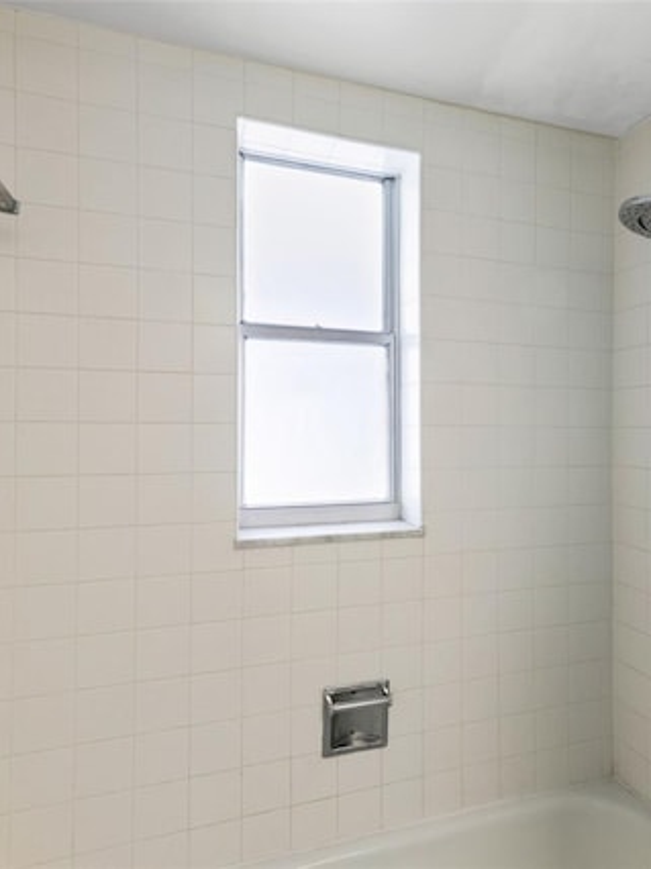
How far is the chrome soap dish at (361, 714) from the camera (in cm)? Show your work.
Opposite edges: (358, 683), (358, 752)
Real span: about 19.5 cm
Span in the image = 752 - 683 = 69 px
Focal length: about 590 px
Depth = focal length * real span / span in the image = 590 * 19.5 / 69 = 166.7 cm
